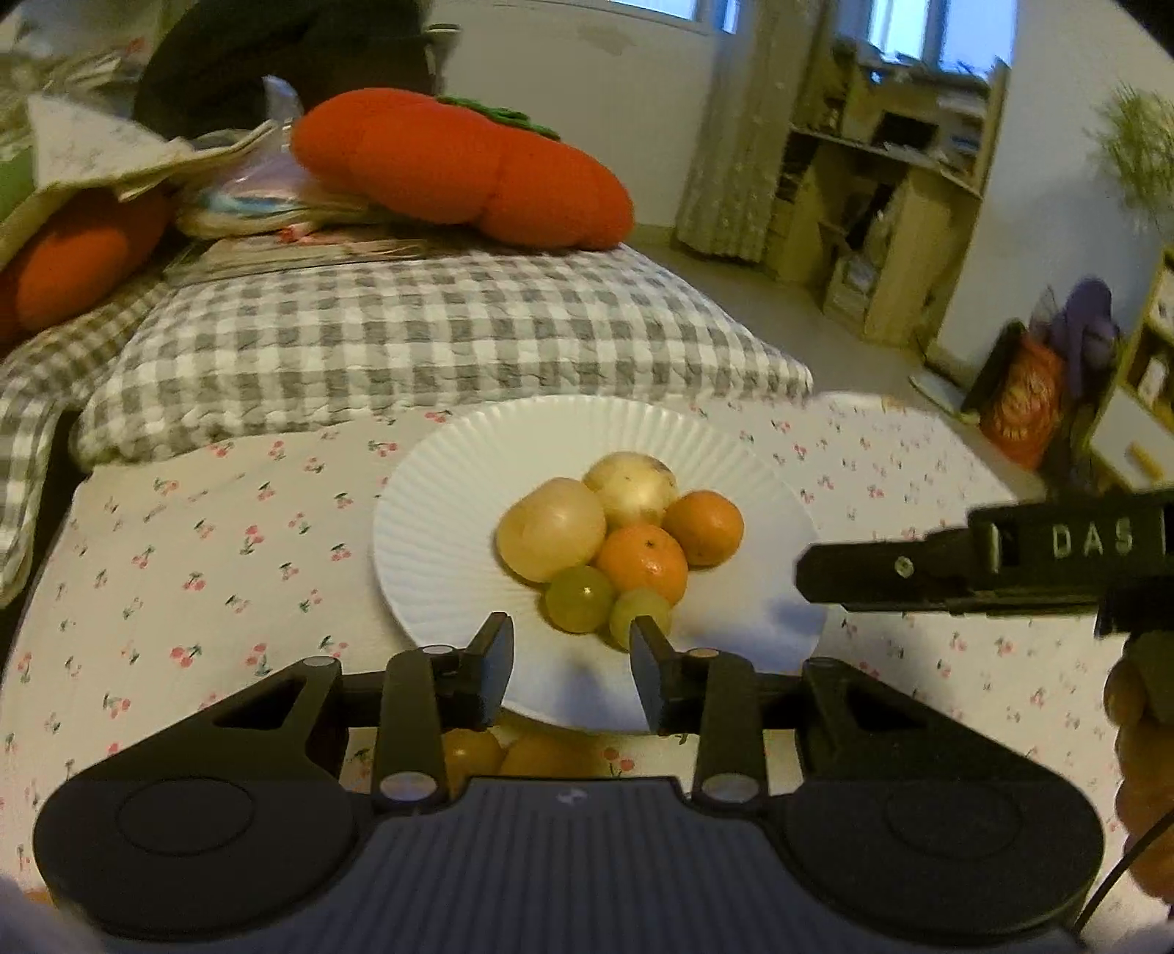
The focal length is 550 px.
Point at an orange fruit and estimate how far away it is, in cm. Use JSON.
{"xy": [637, 555], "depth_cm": 23.2}
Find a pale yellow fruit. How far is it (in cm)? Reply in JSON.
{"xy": [556, 528], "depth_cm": 23.2}
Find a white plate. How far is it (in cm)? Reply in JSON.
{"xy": [446, 498], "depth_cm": 26.1}
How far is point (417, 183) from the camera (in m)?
0.37
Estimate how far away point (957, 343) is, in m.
1.54
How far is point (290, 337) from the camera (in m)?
0.32
